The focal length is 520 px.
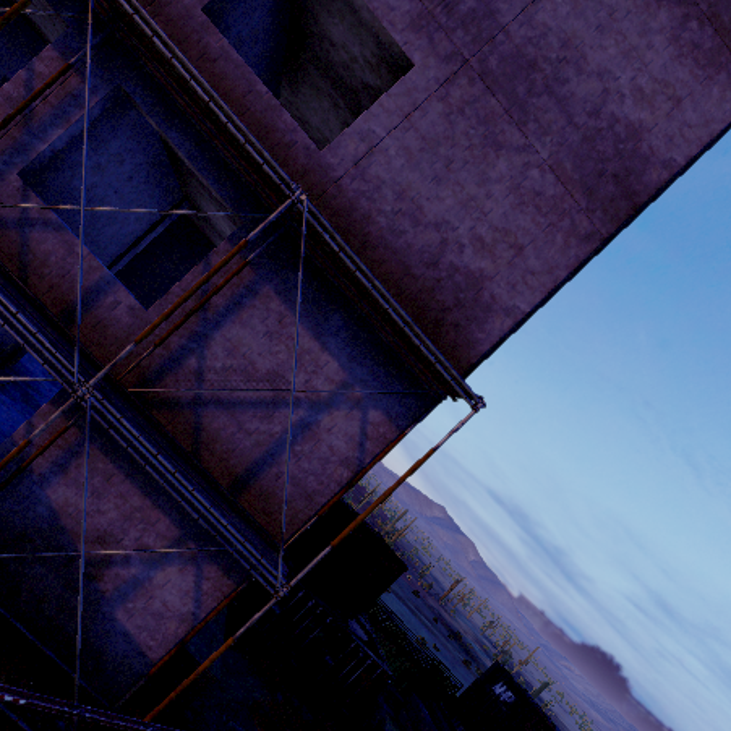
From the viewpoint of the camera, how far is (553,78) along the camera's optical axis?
9.99 meters

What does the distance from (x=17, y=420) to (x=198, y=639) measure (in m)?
7.64

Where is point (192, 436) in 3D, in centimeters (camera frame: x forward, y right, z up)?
(859, -300, -124)

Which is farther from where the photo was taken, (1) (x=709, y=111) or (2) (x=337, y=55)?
(2) (x=337, y=55)

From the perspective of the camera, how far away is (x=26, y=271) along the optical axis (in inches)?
315

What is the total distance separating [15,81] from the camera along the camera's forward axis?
26.1ft

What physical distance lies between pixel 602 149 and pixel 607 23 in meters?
2.16

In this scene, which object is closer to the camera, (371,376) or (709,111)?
(371,376)

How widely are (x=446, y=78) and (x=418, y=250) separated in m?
2.95

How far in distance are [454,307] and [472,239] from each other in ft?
4.06

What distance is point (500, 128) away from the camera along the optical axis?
32.1ft

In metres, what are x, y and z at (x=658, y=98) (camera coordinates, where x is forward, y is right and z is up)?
(10.45, 5.23, 4.79)

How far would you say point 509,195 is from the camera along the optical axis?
9835 mm

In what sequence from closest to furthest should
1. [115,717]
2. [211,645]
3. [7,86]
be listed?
1. [115,717]
2. [7,86]
3. [211,645]

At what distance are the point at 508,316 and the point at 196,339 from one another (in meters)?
5.57

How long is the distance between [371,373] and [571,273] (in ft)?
13.9

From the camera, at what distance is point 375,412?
932 cm

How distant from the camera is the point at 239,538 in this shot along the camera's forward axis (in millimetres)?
7088

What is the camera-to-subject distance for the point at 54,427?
809 cm

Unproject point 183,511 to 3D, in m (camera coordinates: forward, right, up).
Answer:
(8.56, -3.17, -2.55)

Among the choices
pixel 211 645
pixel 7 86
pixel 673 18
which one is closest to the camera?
pixel 7 86

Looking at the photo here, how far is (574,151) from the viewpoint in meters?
10.1

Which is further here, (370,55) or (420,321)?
(370,55)
